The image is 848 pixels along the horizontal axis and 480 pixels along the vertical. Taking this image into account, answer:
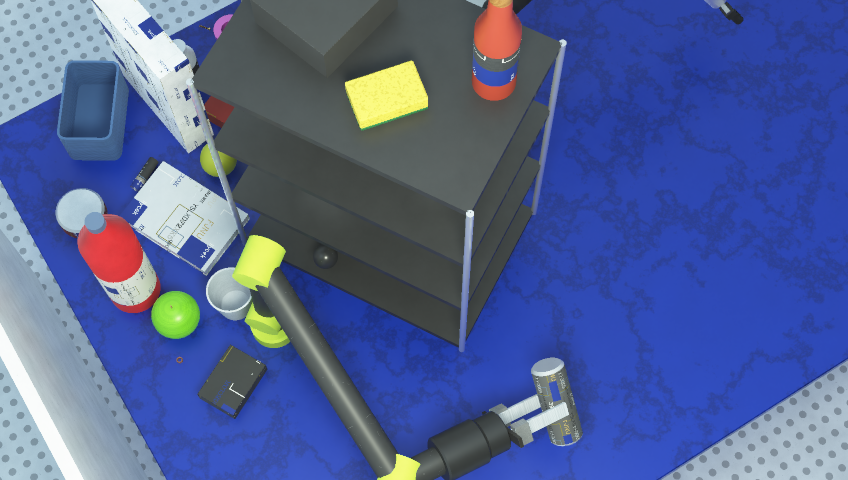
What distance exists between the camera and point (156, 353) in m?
2.375

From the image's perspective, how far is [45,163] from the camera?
98.65 inches

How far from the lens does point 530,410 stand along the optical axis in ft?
7.247

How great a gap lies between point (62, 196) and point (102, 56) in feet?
3.161

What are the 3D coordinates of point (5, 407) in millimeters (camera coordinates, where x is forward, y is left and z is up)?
(3021, 901, -361)

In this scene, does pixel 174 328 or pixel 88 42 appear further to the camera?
pixel 88 42

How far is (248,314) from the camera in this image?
2.284 m

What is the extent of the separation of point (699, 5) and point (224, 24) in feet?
2.898

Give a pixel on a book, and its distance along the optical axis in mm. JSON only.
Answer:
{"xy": [183, 218], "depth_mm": 2441}

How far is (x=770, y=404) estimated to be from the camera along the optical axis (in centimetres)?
233.5

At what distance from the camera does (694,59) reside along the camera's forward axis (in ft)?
8.441

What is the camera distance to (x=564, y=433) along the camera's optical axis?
218.4 centimetres

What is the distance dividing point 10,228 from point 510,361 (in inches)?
53.89

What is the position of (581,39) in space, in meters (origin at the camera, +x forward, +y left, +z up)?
(2.590, -0.291, 0.370)

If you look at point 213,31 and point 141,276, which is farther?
point 213,31

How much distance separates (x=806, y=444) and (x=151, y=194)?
1483 millimetres

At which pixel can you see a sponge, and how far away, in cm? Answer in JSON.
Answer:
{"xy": [386, 95], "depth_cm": 184.4}

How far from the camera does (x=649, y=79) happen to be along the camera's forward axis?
255.8cm

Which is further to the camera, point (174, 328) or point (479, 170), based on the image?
point (174, 328)
